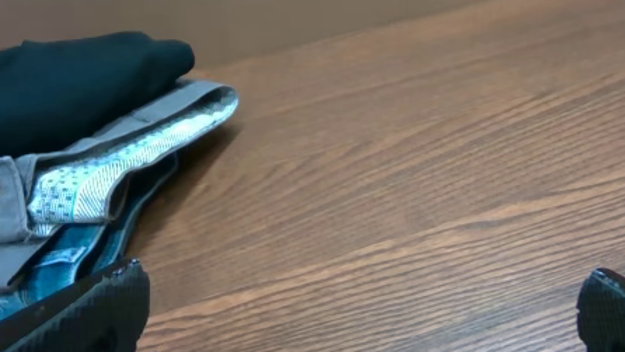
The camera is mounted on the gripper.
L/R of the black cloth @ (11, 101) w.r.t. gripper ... Left.
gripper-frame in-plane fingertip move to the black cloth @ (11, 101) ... Left: 23.8 centimeters, then down: 4.7 centimeters.
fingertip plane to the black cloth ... 20.6 centimeters.
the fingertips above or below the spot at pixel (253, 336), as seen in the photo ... Above.
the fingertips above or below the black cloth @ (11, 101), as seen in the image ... Below.
